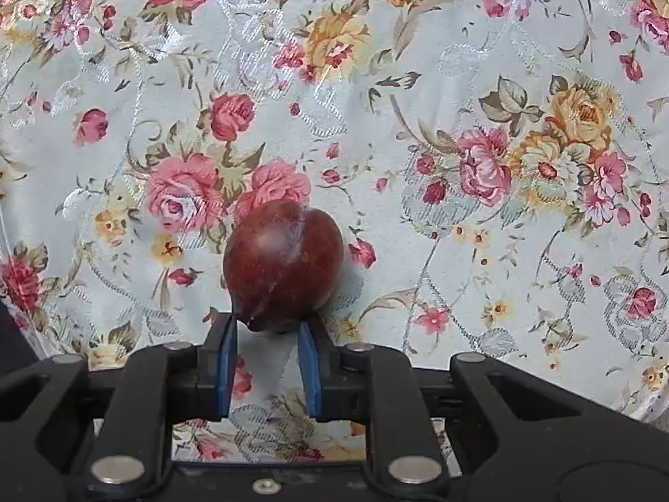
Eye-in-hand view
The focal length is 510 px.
<question>Hey, how wide's the plum @ column 283, row 253?</question>
<answer>About 1.2 inches.</answer>
<question>Work out how far the plum @ column 283, row 253 is from the cloth @ column 480, row 11.</question>
<answer>4.3 inches</answer>
<question>which is deeper the cloth or the plum @ column 283, row 253</question>
<answer>Probably the cloth.</answer>
